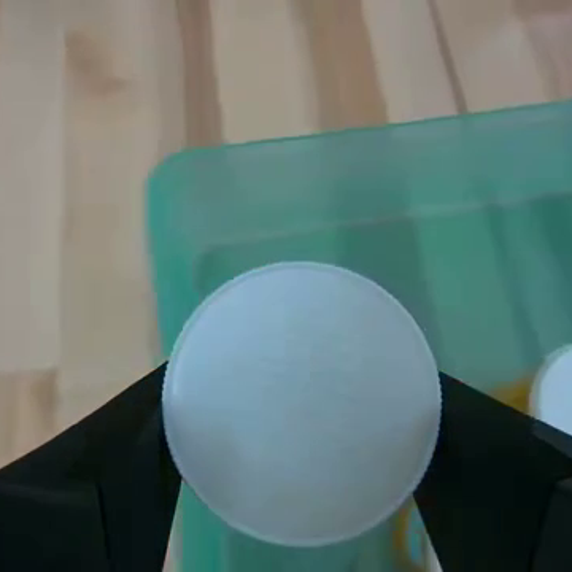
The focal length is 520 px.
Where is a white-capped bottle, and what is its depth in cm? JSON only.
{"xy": [301, 399], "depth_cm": 8.2}
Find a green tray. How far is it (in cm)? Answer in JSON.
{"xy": [393, 191], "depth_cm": 25.9}
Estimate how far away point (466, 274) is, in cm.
24.4
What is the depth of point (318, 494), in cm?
8.1
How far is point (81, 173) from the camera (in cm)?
27.5
